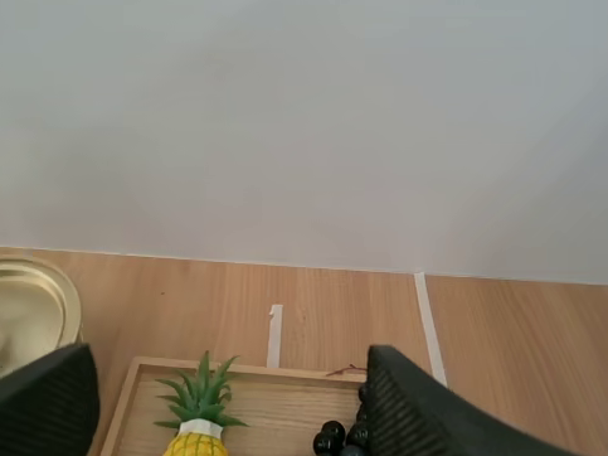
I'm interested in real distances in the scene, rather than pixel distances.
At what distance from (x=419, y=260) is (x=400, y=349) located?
11.4 centimetres

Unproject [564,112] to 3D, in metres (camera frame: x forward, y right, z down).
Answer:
(0.437, 0.230, -0.102)

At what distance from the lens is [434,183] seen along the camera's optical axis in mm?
490

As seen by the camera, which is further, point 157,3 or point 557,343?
point 557,343

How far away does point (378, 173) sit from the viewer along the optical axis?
485 millimetres

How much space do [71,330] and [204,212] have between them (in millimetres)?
183

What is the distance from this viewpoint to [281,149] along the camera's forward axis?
46.8 centimetres

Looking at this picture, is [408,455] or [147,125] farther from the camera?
[147,125]

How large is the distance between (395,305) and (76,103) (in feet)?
1.245

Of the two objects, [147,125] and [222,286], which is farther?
[222,286]

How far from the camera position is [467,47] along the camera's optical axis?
0.400 meters

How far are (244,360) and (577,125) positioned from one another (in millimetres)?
378

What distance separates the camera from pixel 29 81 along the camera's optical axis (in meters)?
0.425

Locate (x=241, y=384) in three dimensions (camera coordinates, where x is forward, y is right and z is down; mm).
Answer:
(448, -58, 145)

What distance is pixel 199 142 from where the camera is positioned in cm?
46.5

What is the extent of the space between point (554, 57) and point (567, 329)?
285 mm

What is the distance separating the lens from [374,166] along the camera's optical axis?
479 millimetres

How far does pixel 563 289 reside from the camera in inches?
22.25

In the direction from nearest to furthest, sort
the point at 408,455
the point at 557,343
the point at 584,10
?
the point at 408,455
the point at 584,10
the point at 557,343

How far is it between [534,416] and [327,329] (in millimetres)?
207

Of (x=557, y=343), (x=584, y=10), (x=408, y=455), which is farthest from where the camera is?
(x=557, y=343)

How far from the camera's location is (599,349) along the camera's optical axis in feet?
1.663

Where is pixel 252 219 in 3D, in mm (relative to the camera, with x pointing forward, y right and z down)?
(527, -56, -9)
